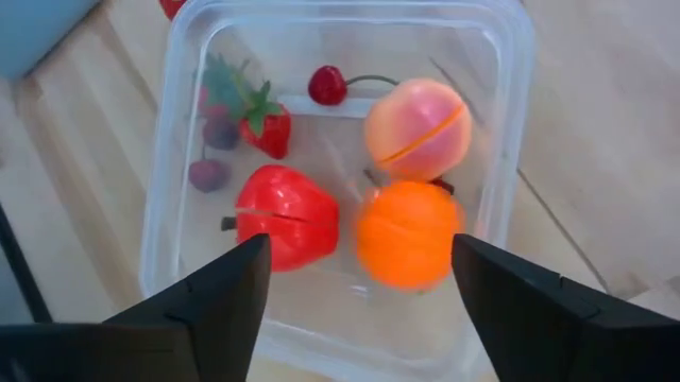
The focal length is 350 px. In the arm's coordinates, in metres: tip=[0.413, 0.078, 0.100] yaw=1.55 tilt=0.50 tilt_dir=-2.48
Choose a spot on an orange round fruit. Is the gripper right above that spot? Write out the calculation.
Orange round fruit: at (411, 219)
Spot straight below the gripper: (402, 231)
Error right in the image ≈ 0.005 m
Error up in the image ≈ 0.006 m
Image right, in the arm's axes = (cos(yaw), sin(yaw)) = (cos(1.55), sin(1.55)) = (0.021, 1.000)
Image up, in the arm's axes = (-sin(yaw), cos(yaw)) = (-1.000, 0.021)
Move = error right * image right + error up * image up = 0.005 * (0.021, 1.000) + 0.006 * (-1.000, 0.021) = (-0.006, 0.005) m
Goal = tip + move = (0.413, 0.078) + (-0.006, 0.005) = (0.407, 0.083) m
Length of the move = sqrt((-0.006)^2 + 0.005^2) = 0.008 m
Lined up (within 0.02 m)? 0.008 < 0.02, so yes
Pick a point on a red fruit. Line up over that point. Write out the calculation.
Red fruit: at (208, 174)
Spot straight below the gripper: (402, 231)
Error right in the image ≈ -0.135 m
Error up in the image ≈ 0.032 m
Image right, in the arm's axes = (cos(yaw), sin(yaw)) = (cos(1.55), sin(1.55)) = (0.021, 1.000)
Image up, in the arm's axes = (-sin(yaw), cos(yaw)) = (-1.000, 0.021)
Move = error right * image right + error up * image up = -0.135 * (0.021, 1.000) + 0.032 * (-1.000, 0.021) = (-0.035, -0.134) m
Goal = tip + move = (0.413, 0.078) + (-0.035, -0.134) = (0.378, -0.056) m
Length of the move = sqrt((-0.035)^2 + (-0.134)^2) = 0.138 m
Lined up already (within 0.02 m)? 0.138 >= 0.02, so no
